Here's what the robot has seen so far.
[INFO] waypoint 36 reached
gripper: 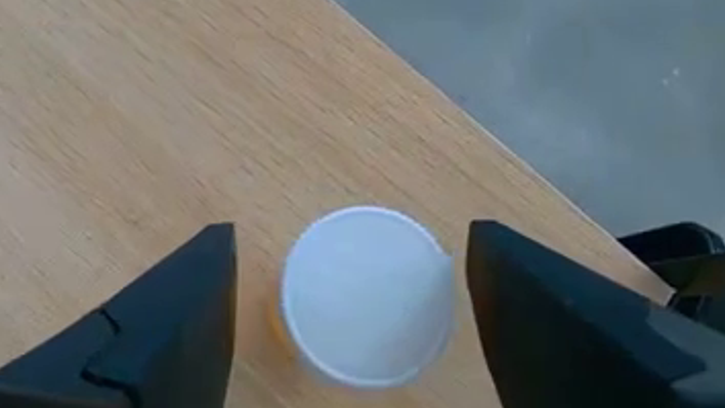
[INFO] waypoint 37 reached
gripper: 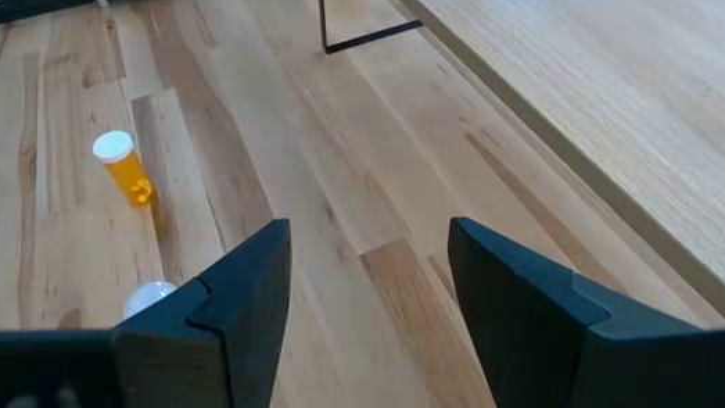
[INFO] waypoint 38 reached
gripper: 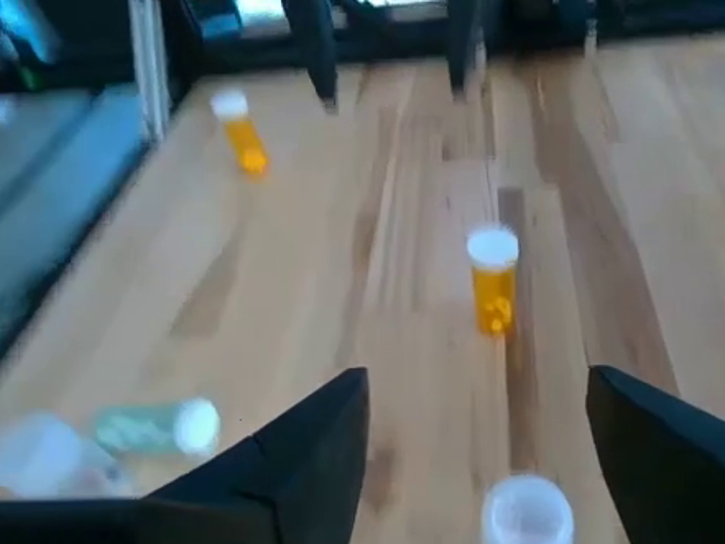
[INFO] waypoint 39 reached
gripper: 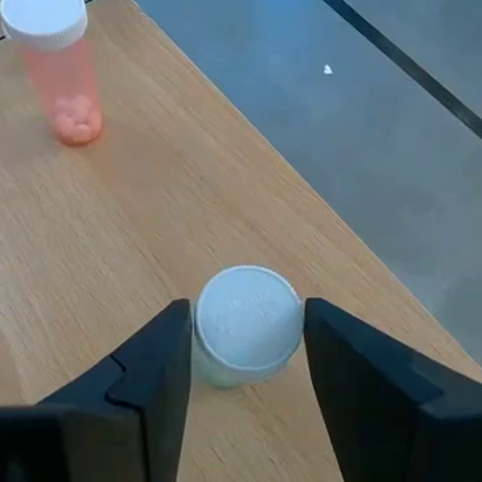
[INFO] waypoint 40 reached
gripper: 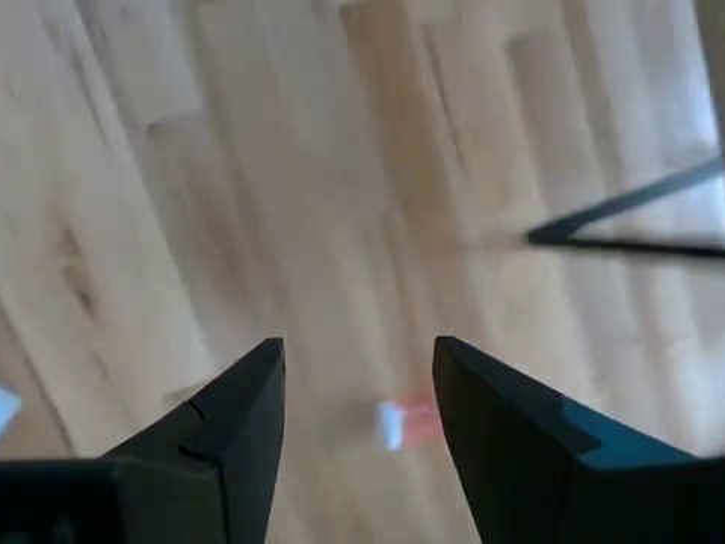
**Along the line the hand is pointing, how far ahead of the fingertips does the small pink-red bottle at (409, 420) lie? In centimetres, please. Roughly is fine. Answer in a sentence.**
The small pink-red bottle at (409, 420) lies ahead of the gripper tips, along the gripper axis, by 16 centimeters.

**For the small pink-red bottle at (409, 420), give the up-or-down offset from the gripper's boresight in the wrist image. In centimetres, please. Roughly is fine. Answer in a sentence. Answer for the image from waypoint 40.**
Viewed through the wrist-mounted camera, the small pink-red bottle at (409, 420) is displaced vertically from the gripper's boresight by 14 centimeters down.

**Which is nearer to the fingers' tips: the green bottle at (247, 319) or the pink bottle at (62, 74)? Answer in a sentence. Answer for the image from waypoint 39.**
Of the green bottle at (247, 319) and the pink bottle at (62, 74), the fingers are closer to the green bottle.

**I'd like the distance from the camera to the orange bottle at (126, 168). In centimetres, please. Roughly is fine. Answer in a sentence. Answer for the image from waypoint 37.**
The orange bottle at (126, 168) is at a depth of 32 centimeters.

